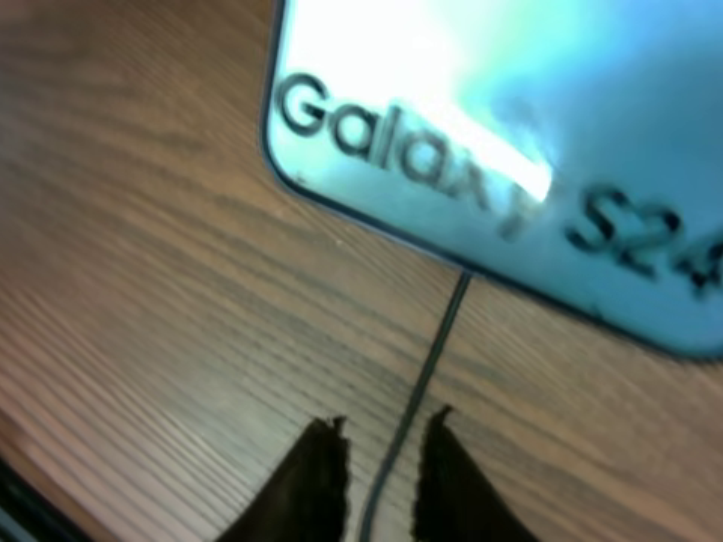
<question>Say the depth of the spot at pixel (410, 360). Tell me briefly.</question>
<answer>Looking through the camera, the spot at pixel (410, 360) is about 22.8 cm away.</answer>
<question>Say the depth of the spot at pixel (18, 511). Tell me briefly.</question>
<answer>Looking through the camera, the spot at pixel (18, 511) is about 26.0 cm away.</answer>
<question>Say the depth of the spot at pixel (457, 475). Tell me briefly.</question>
<answer>Looking through the camera, the spot at pixel (457, 475) is about 7.0 cm away.</answer>
